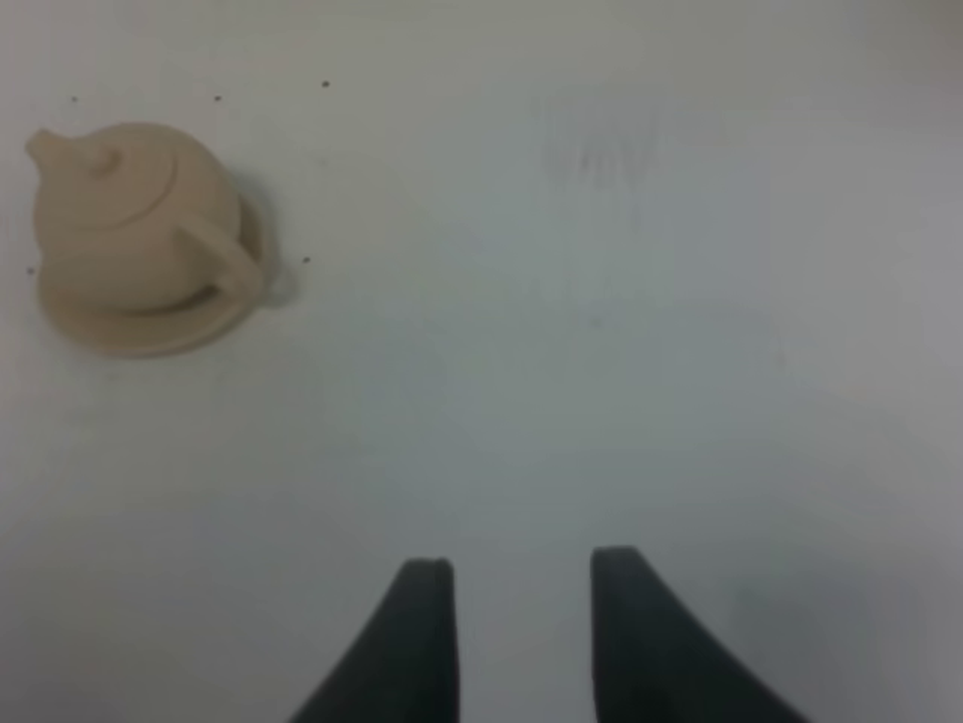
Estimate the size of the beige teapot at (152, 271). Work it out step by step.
Real size ≈ 10.1 cm
Edge pixels: (141, 124), (159, 352)
Apparent size = sqrt((159 - 141)^2 + (352 - 124)^2) = 229 px
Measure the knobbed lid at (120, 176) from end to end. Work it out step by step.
Real size ≈ 5.5 cm
Edge pixels: (42, 180), (173, 175)
Apparent size = sqrt((173 - 42)^2 + (180 - 175)^2) = 131 px
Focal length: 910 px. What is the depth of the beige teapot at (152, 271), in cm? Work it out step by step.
Depth = focal length * real size / apparent size = 910 * 10.1 / 229 = 40.1 cm
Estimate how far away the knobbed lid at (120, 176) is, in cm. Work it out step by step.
Depth = focal length * real size / apparent size = 910 * 5.5 / 131 = 38.2 cm
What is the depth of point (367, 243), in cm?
46.6
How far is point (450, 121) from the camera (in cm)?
50.7
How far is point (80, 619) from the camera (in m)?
0.371
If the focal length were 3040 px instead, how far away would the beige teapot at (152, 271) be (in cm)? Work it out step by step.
Depth = focal length * real size / apparent size = 3040 * 10.1 / 229 = 134.1 cm
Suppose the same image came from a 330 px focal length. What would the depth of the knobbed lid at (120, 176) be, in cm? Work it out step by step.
Depth = focal length * real size / apparent size = 330 * 5.5 / 131 = 13.9 cm
